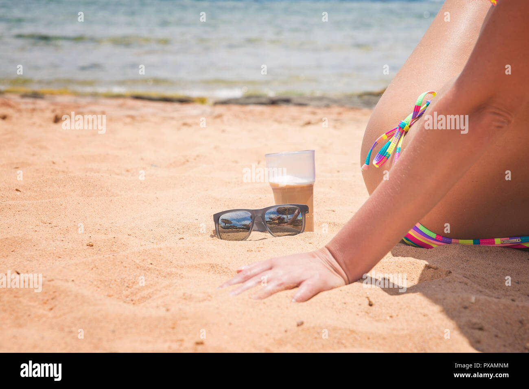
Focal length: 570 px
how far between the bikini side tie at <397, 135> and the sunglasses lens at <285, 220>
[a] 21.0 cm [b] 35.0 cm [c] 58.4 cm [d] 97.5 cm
a

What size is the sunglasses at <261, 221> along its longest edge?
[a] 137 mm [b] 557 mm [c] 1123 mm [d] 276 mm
a

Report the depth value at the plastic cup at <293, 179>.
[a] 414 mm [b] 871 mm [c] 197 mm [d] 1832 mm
b

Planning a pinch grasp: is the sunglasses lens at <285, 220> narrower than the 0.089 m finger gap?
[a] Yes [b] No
a

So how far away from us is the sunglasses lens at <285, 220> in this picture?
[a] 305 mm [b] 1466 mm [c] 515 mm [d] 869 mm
d

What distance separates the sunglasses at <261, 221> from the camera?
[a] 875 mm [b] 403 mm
a

